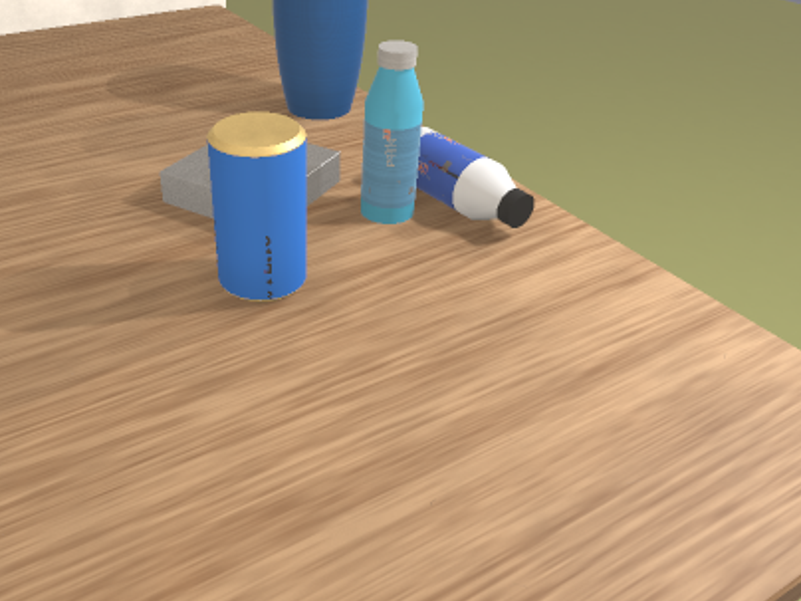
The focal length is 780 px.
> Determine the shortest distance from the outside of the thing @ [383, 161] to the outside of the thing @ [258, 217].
3.6 in.
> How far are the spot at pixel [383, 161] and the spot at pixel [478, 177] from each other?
3.1 in.
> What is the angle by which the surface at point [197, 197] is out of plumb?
0 degrees.
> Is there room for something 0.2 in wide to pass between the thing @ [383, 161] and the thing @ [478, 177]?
Yep.
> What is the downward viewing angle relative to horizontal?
36 degrees.
